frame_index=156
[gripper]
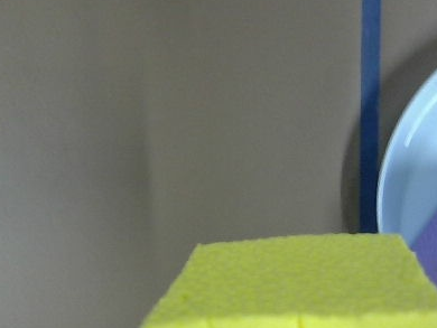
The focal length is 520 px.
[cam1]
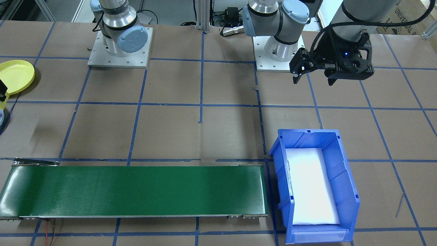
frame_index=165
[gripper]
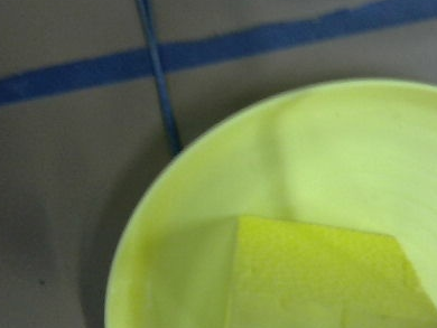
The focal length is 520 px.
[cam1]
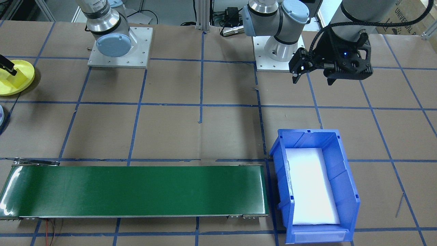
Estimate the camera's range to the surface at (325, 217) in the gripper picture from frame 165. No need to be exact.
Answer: about 20 centimeters
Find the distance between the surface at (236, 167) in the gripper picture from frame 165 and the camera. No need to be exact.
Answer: about 19 centimeters
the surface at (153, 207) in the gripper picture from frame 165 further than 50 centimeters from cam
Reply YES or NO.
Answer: NO
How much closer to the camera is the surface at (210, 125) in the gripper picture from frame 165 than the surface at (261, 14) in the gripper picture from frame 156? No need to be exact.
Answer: 6 centimeters
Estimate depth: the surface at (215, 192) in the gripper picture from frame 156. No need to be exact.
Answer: about 27 centimeters
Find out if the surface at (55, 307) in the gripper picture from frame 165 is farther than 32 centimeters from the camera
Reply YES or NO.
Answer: NO
